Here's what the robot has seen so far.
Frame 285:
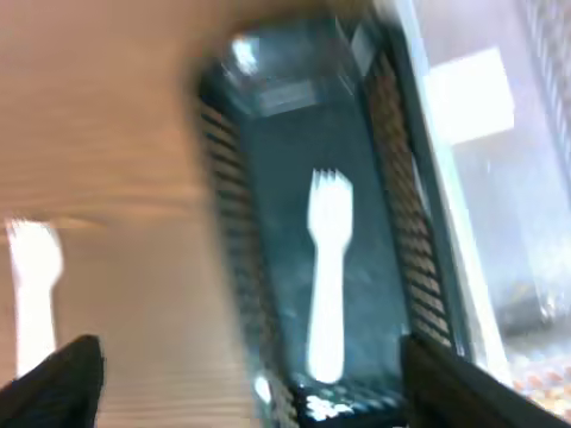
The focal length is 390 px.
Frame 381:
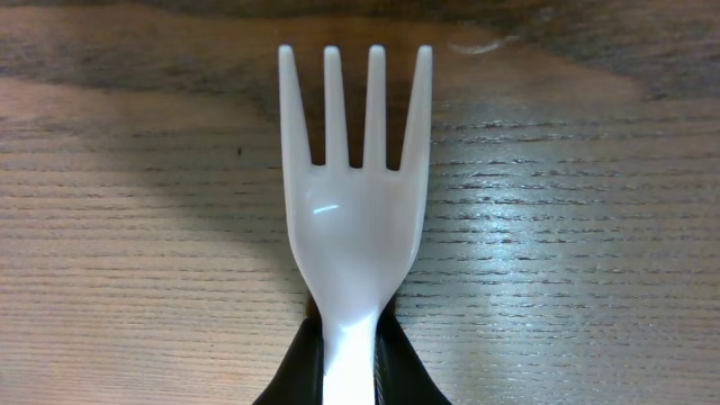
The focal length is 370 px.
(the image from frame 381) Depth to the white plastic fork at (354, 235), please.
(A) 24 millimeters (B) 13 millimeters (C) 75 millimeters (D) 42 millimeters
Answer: (C)
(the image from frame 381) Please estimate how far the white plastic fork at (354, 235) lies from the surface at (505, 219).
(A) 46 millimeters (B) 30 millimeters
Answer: (B)
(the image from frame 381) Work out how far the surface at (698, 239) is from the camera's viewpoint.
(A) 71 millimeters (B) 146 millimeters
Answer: (A)
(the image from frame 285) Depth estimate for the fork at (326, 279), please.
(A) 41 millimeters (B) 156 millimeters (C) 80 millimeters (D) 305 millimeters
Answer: (D)
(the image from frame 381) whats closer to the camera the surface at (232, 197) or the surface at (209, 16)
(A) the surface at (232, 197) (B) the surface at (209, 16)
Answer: (B)
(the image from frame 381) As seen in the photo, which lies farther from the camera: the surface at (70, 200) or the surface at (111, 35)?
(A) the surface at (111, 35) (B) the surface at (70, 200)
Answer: (B)
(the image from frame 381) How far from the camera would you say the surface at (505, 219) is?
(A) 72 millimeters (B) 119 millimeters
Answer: (A)
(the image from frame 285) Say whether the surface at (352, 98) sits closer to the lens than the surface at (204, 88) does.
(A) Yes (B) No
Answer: (B)
